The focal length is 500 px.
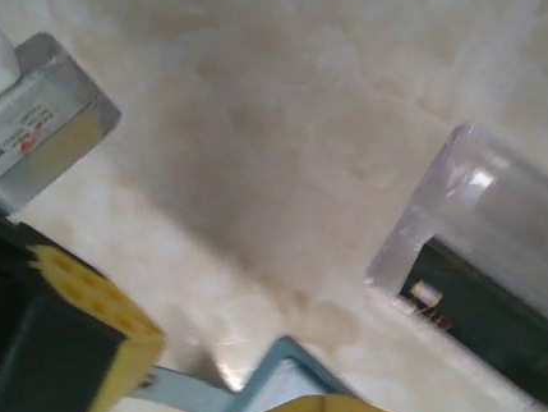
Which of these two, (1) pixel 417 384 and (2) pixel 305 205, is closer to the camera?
(1) pixel 417 384

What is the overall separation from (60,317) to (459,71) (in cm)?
19.4

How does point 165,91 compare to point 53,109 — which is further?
point 165,91

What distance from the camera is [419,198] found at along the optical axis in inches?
9.03

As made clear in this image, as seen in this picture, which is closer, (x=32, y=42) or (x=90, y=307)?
(x=32, y=42)

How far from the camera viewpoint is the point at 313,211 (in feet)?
0.830

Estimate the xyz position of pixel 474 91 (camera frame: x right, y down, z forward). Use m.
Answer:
(0.092, -0.053, 0.226)

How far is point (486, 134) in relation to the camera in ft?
0.726

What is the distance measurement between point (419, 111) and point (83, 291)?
0.538ft

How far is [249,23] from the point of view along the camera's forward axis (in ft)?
0.924

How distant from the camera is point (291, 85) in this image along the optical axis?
266 mm

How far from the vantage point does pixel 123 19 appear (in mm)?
320

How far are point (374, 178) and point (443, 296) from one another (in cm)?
7.6

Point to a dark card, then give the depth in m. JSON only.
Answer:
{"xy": [514, 347], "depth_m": 0.170}

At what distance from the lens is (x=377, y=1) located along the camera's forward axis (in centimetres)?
25.1

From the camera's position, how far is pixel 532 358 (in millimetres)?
167

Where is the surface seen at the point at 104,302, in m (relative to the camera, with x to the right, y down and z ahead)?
(-0.061, 0.035, 0.187)

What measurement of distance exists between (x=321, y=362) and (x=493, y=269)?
0.106 m
